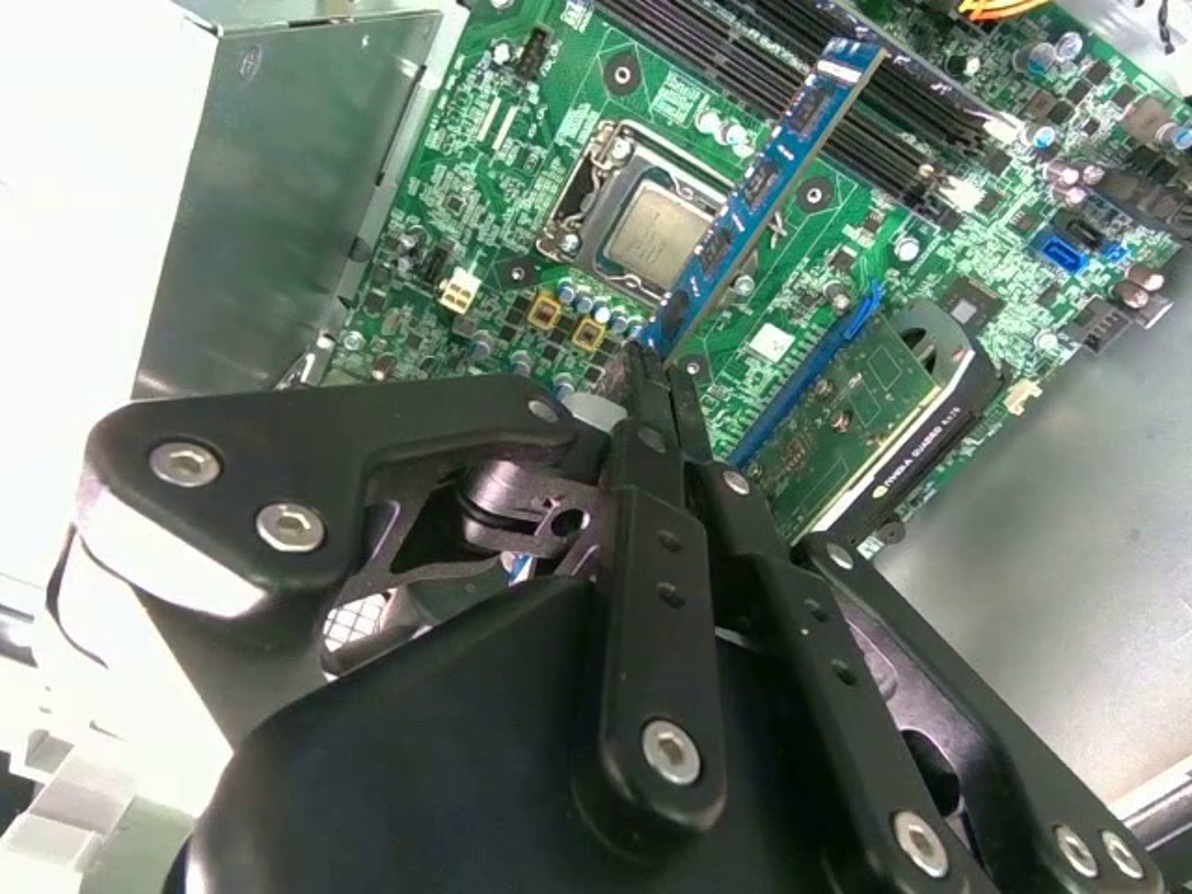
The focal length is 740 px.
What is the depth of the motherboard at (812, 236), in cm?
25.6
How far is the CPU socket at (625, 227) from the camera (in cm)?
24.5
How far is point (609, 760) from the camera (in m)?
0.062
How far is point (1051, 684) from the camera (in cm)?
21.8
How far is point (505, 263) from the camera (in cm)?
26.7
